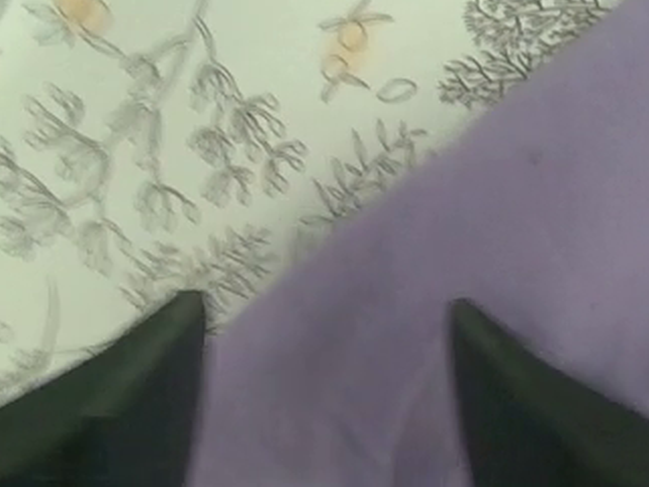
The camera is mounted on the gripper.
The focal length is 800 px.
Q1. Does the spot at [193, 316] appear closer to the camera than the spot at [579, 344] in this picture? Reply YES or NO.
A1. YES

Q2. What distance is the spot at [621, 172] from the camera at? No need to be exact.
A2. 18 centimetres

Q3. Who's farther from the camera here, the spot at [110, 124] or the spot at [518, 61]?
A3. the spot at [110, 124]

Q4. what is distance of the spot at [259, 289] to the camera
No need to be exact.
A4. 21 centimetres

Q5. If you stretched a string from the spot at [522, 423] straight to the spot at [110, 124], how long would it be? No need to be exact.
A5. 16 centimetres

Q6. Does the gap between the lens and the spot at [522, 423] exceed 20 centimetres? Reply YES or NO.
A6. NO

